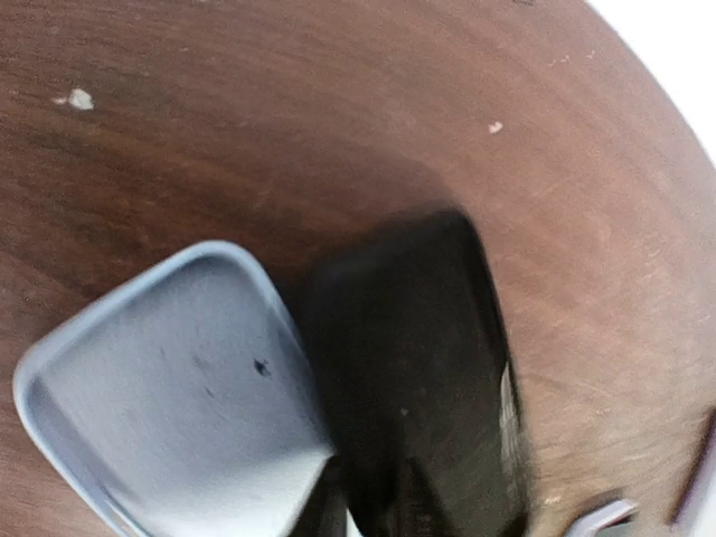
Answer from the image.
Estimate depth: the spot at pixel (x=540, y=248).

0.141 metres.

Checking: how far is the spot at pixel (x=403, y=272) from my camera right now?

0.113 metres.

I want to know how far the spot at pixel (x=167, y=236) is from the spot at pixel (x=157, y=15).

0.069 metres.

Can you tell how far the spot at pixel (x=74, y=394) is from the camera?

0.074 metres.

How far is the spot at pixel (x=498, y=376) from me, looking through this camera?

0.131 metres.

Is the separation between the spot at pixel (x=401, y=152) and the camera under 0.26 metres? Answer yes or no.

Yes.

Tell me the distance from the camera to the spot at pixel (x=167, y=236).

0.089 metres.

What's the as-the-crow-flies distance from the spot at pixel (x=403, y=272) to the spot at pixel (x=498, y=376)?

0.056 metres.

